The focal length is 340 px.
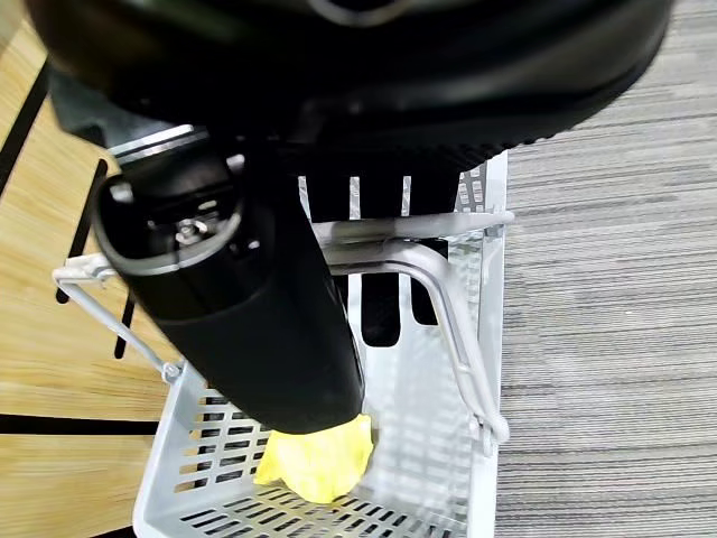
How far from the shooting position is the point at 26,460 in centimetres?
30.6

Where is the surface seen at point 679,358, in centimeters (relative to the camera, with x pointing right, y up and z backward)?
(52.5, -12.6, -54.5)

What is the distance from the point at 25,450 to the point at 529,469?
62.3 centimetres

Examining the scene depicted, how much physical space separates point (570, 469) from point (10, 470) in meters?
0.677

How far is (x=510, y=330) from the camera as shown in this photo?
2.009ft

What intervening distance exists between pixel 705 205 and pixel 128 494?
3.476ft

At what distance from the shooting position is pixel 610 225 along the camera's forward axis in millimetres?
664

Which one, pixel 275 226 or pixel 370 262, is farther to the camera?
pixel 370 262

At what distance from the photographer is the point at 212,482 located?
0.317m

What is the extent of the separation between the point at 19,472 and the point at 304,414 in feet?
1.267

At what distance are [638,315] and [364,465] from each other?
0.548 m

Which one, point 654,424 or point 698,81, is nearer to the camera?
point 654,424

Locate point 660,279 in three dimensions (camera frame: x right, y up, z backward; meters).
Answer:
(0.544, 0.001, -0.604)

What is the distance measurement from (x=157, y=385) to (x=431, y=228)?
512 millimetres

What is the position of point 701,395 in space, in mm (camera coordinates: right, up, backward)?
(537, -179, -518)

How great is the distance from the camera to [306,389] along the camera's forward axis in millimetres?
81

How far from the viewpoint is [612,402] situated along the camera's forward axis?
0.536 metres

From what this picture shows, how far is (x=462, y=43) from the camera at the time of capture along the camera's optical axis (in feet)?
0.135

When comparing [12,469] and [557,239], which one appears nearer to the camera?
[12,469]

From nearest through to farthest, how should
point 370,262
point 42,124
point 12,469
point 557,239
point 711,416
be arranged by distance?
point 370,262, point 12,469, point 42,124, point 711,416, point 557,239

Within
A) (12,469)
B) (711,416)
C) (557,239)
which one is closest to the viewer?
(12,469)

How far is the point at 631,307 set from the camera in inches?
23.31

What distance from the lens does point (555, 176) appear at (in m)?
0.733
